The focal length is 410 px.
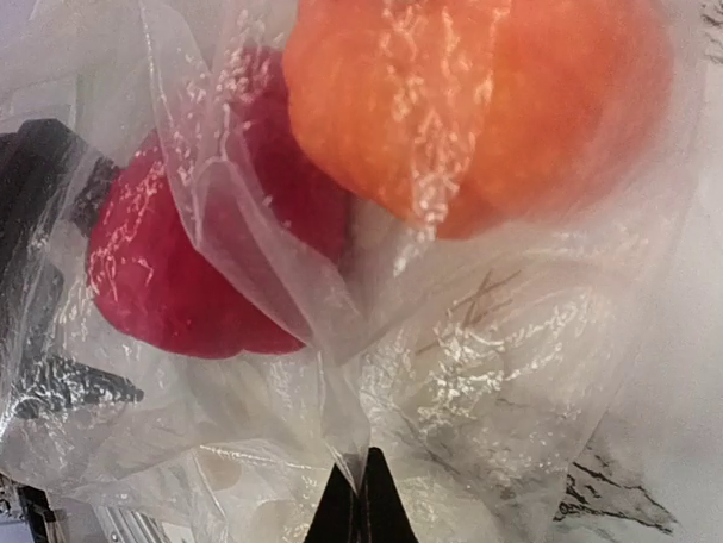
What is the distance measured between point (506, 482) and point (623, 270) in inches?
2.31

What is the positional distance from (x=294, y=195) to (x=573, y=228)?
0.240 feet

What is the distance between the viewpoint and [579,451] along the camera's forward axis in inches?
3.18

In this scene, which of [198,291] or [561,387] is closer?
[561,387]

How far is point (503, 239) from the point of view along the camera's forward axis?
0.10 meters

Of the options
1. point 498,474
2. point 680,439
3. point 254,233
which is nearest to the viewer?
point 680,439

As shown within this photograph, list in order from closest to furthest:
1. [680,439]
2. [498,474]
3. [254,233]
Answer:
[680,439], [498,474], [254,233]

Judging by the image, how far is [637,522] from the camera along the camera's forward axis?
6.9 centimetres

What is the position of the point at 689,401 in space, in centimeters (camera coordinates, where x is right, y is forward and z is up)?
(7.1, 6.6, -2.9)

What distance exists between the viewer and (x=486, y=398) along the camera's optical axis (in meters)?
0.10

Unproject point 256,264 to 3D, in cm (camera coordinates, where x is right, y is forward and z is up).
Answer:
(-3.0, 11.4, 0.2)

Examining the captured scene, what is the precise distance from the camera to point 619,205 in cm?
8.0

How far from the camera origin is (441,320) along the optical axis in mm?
105

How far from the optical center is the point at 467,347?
0.10 m

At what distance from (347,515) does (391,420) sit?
0.05 m

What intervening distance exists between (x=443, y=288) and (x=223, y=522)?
0.17 m

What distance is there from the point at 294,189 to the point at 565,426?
9.3 cm

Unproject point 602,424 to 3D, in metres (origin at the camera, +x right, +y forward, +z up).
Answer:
(0.055, 0.078, -0.035)

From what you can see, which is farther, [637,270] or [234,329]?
[234,329]

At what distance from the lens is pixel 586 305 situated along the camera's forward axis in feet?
0.27

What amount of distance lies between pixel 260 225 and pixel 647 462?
0.12 metres

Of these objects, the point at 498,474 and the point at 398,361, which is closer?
the point at 498,474

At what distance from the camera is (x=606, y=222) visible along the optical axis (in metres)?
0.08
